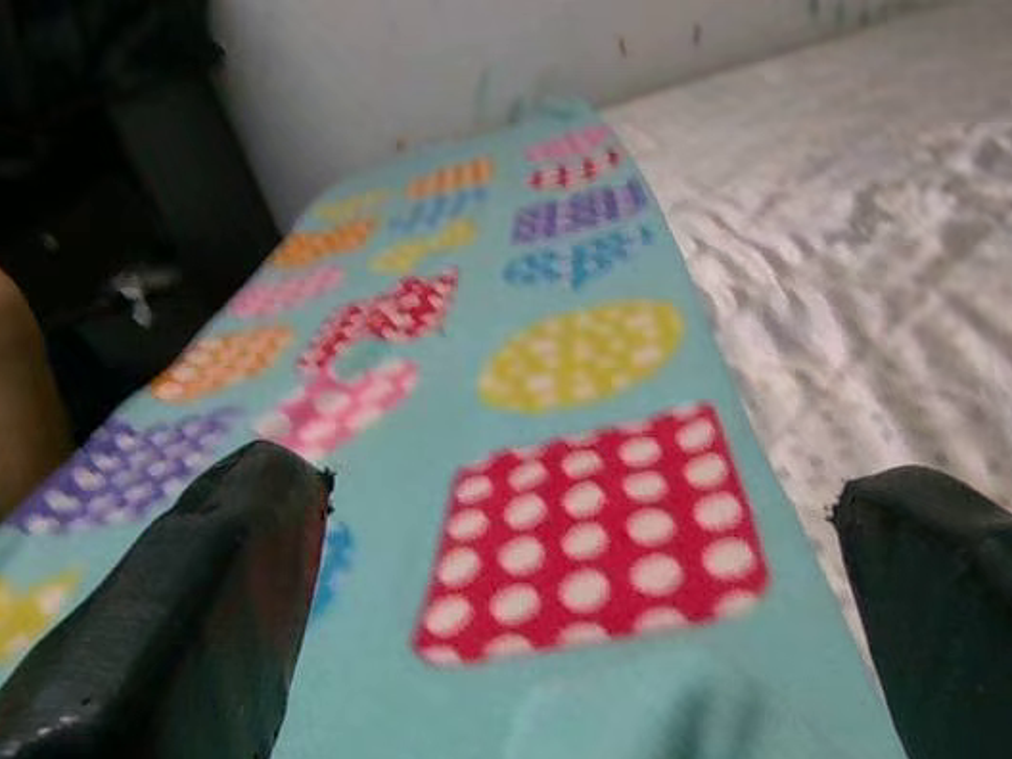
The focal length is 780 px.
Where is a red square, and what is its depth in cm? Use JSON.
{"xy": [602, 535], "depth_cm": 32.1}
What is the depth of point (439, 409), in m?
0.472
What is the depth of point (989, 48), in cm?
84.7
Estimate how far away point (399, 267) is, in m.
0.778
